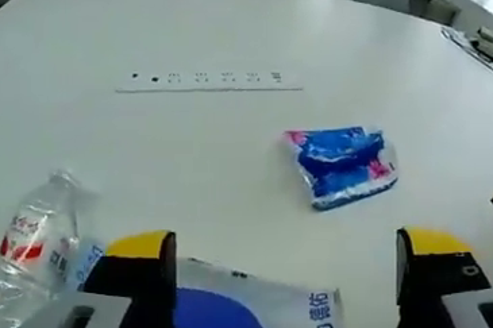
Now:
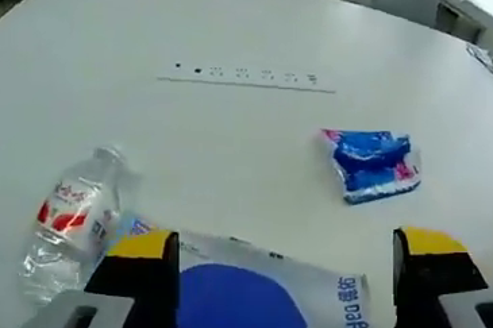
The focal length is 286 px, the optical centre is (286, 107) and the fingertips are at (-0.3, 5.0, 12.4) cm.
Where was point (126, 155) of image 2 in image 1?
[79, 178]
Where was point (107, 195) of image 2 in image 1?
[63, 221]
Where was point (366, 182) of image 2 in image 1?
[337, 186]
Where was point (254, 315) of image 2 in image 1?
out of view
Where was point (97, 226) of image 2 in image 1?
[56, 256]
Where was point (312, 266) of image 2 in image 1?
[280, 284]
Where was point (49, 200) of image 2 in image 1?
[8, 232]
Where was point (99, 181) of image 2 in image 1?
[51, 208]
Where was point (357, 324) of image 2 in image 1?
out of view
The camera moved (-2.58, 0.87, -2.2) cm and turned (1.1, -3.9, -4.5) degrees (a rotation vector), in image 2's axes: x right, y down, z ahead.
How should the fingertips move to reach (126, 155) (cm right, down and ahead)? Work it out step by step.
Same point in image 1: (79, 178)
Lens distortion: too large to triangulate
Depth by eye ~ 26.9 cm
Right of the camera ~ -17.2 cm
Down from the camera ~ 5.1 cm
Offset = (right, down, depth) - fingertips = (-17.2, 5.1, 26.9) - (-0.3, 5.0, 12.4) = (-16.9, 0.1, 14.5) cm
Between the fingers? no
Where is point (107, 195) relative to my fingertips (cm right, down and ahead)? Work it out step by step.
Same point in image 1: (63, 221)
Lens distortion: too large to triangulate
Depth by eye ~ 19.1 cm
Right of the camera ~ -14.5 cm
Down from the camera ~ 7.1 cm
Offset = (right, down, depth) - fingertips = (-14.5, 7.1, 19.1) - (-0.3, 5.0, 12.4) = (-14.2, 2.1, 6.7) cm
Between the fingers? no
